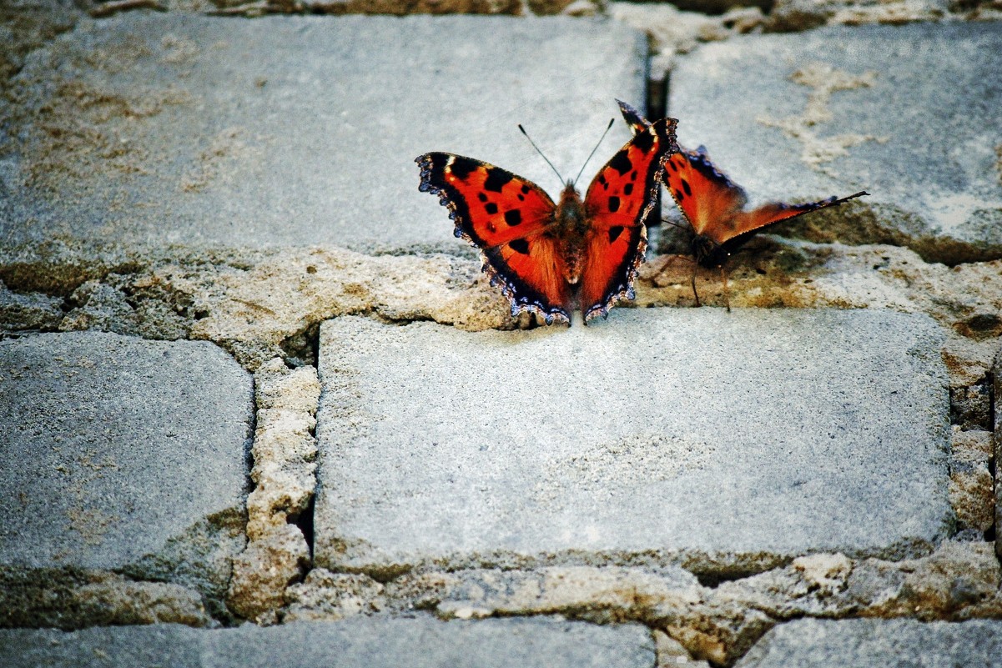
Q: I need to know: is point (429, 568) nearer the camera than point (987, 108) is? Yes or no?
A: Yes
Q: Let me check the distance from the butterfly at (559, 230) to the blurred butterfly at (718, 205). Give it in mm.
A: ~35 millimetres
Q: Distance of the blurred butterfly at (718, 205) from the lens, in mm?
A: About 298 millimetres from the camera.
